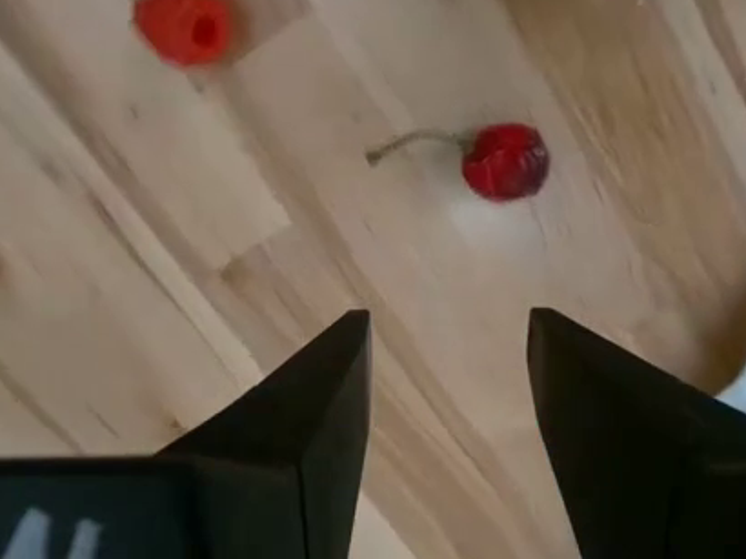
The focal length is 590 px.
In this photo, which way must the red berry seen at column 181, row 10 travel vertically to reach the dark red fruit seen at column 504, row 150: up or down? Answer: down
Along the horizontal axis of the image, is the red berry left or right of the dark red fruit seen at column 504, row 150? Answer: left
